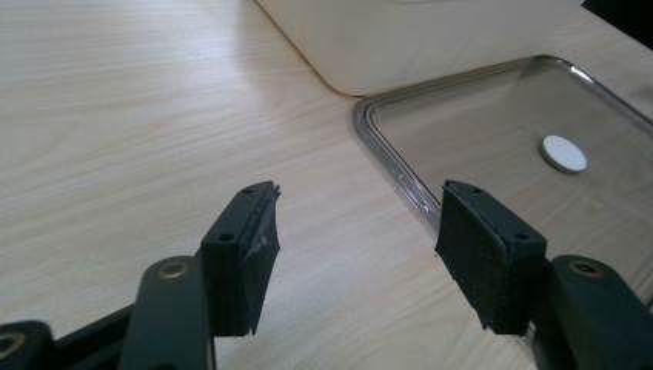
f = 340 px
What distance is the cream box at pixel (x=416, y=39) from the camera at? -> Around 21.8 cm.
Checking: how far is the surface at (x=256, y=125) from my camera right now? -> About 20.8 cm.
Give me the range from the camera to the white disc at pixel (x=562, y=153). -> About 26.2 cm.
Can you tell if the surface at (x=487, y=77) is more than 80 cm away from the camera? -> no
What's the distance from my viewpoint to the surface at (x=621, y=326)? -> That's 5.1 cm.
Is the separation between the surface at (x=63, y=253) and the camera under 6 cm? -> no
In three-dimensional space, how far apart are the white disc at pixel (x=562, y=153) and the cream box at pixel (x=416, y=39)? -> About 15.3 cm apart.
